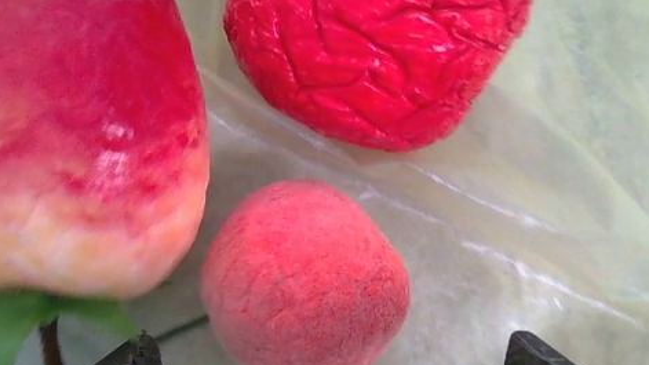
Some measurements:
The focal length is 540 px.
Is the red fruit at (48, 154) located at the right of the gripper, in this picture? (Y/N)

N

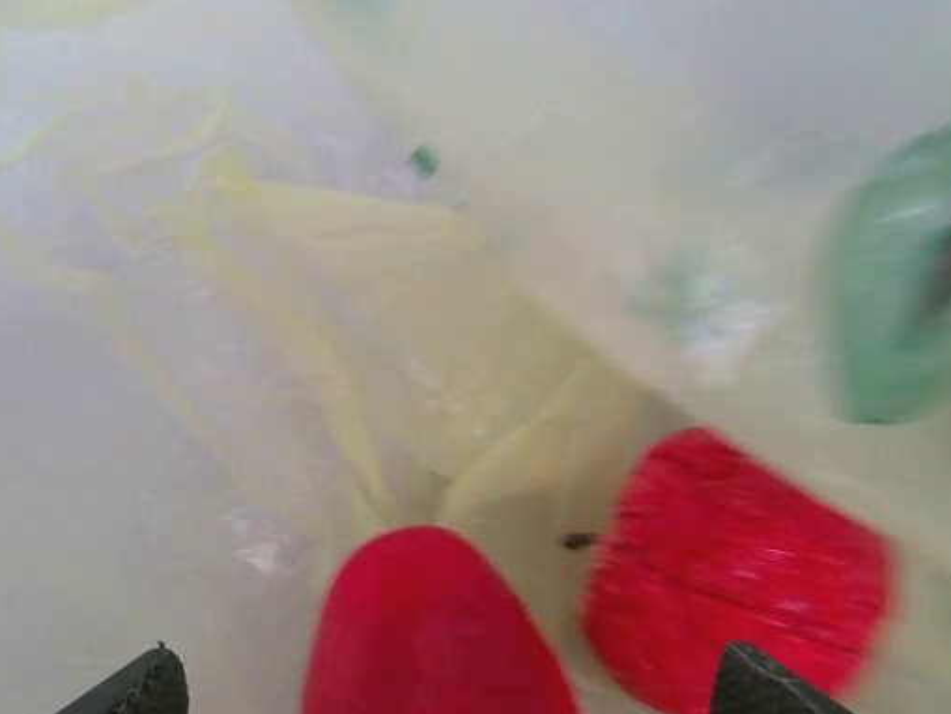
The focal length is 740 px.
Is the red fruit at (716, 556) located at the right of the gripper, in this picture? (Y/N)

Y

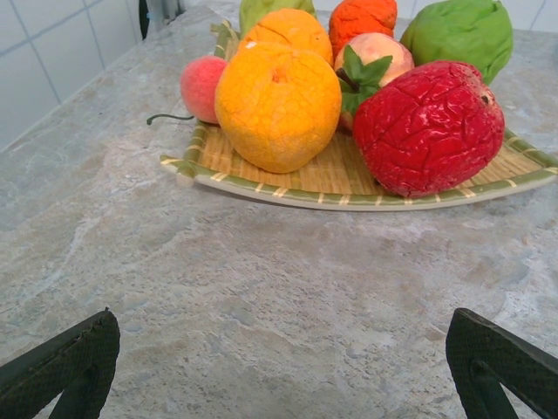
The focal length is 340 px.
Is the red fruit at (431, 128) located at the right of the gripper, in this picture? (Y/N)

Y

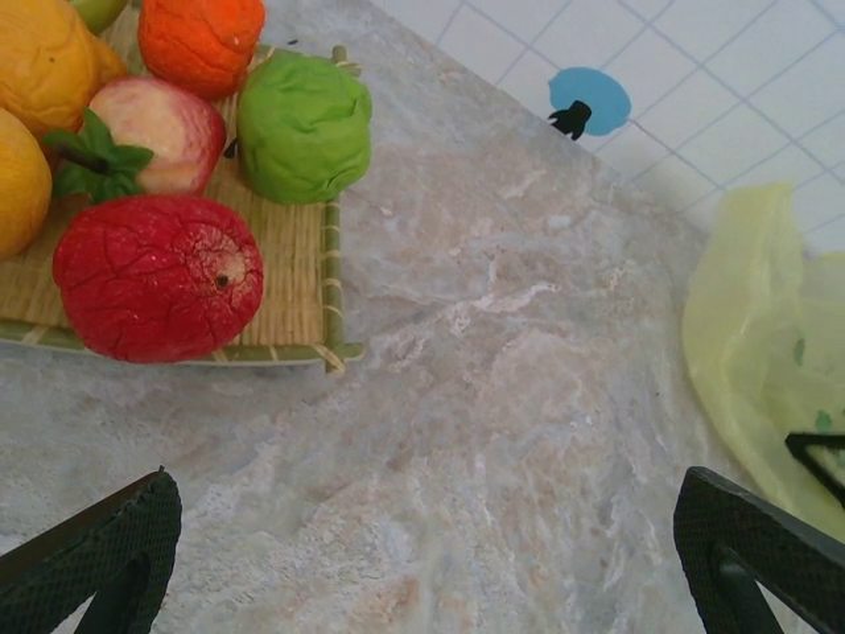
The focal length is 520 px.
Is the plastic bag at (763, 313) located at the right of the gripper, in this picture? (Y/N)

Y

